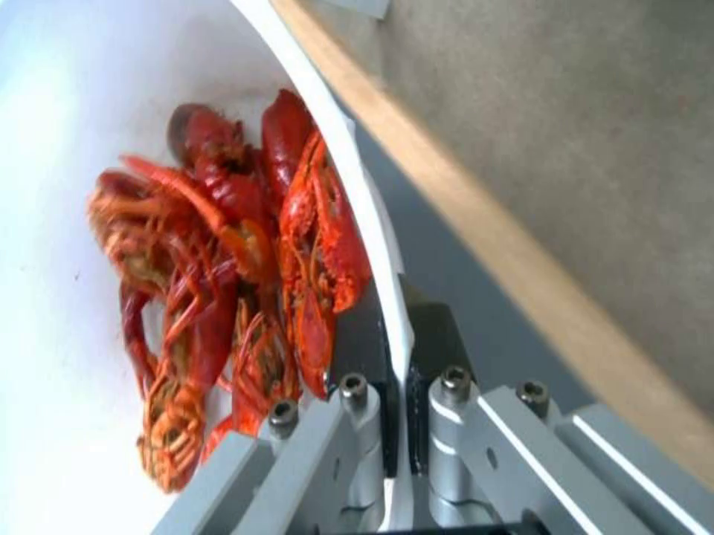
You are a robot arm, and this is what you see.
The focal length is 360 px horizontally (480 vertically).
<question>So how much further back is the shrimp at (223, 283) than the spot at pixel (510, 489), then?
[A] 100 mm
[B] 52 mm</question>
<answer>A</answer>
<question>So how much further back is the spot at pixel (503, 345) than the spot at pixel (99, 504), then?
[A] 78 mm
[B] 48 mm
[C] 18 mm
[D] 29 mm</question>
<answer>B</answer>
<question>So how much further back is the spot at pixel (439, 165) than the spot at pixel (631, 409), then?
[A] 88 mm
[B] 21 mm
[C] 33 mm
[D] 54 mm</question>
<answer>D</answer>
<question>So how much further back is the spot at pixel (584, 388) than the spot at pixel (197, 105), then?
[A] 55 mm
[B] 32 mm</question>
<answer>B</answer>
